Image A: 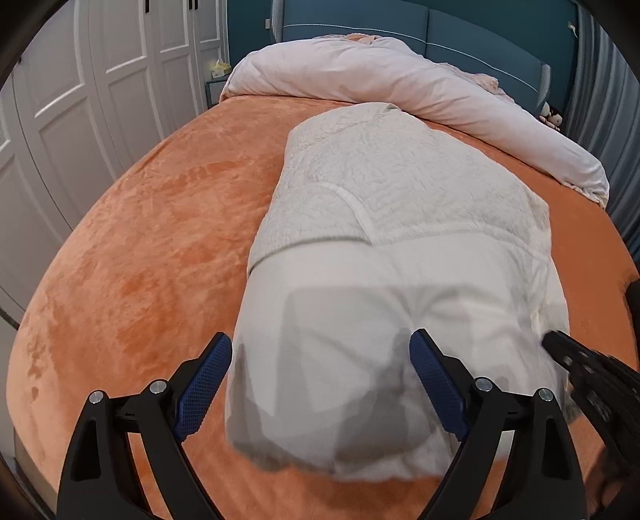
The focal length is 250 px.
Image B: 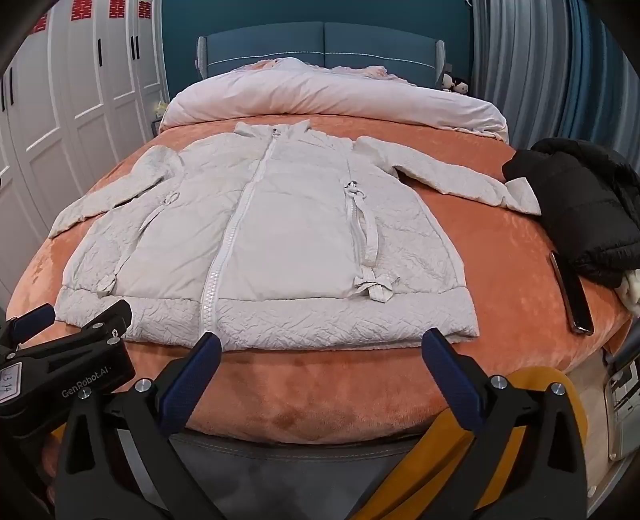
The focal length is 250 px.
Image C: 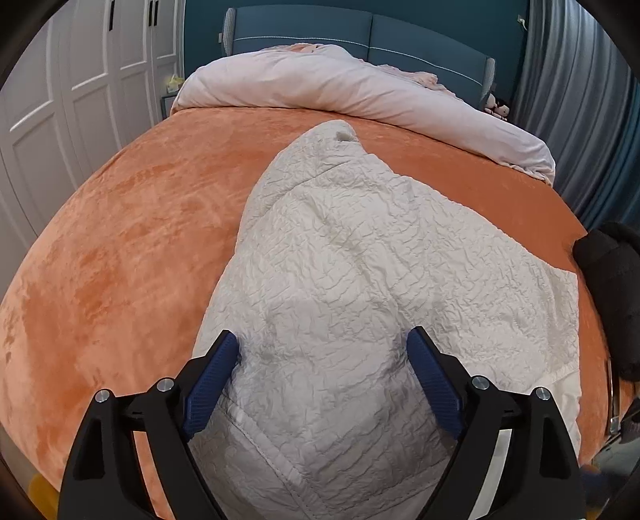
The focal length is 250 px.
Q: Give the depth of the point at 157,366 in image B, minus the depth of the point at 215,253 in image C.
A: -3.9 inches
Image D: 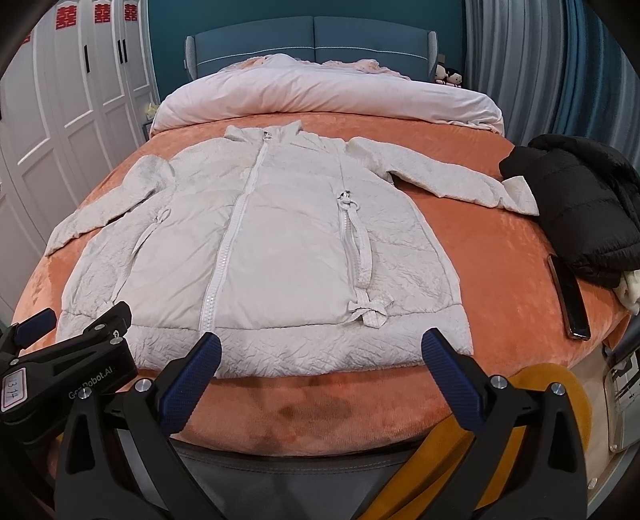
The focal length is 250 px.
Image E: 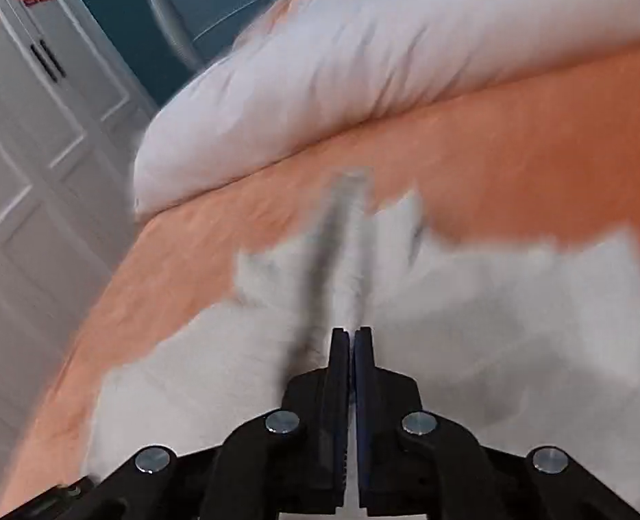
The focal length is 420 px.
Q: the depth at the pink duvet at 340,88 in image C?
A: 26.8 inches
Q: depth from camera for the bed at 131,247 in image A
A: 10.5 inches
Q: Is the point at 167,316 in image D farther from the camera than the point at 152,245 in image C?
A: No
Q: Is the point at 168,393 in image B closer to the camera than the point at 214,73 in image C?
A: Yes
